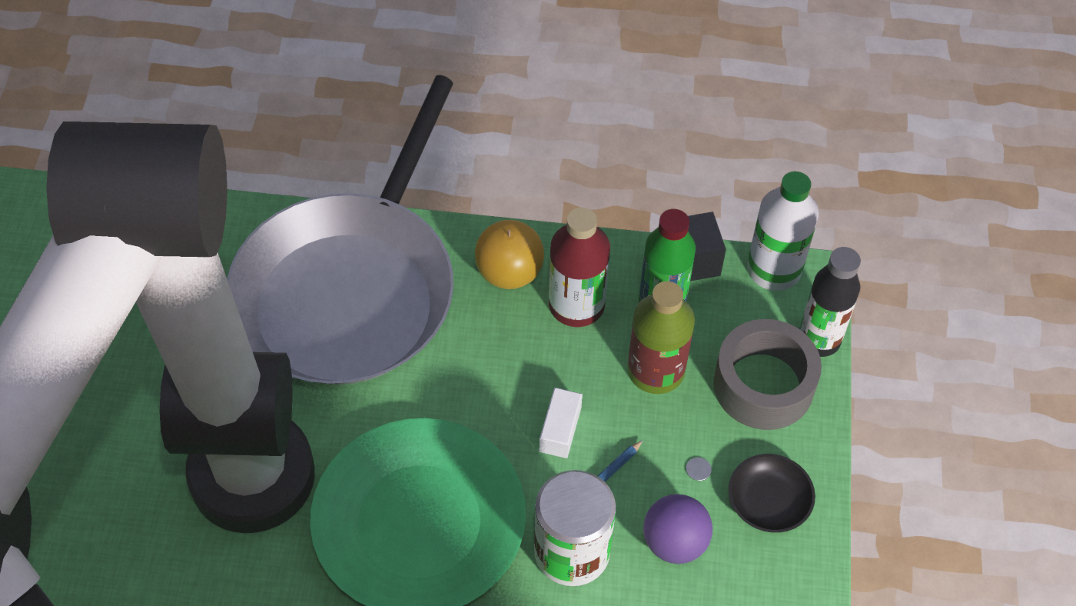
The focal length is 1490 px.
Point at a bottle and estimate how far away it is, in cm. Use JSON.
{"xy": [783, 234], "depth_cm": 154.0}
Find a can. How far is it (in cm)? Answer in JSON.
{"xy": [573, 527], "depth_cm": 135.4}
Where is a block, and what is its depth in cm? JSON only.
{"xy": [560, 422], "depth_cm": 150.1}
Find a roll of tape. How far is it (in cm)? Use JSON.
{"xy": [777, 346], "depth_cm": 156.4}
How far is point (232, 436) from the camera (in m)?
1.33
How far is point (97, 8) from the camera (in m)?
2.89
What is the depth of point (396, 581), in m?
1.43
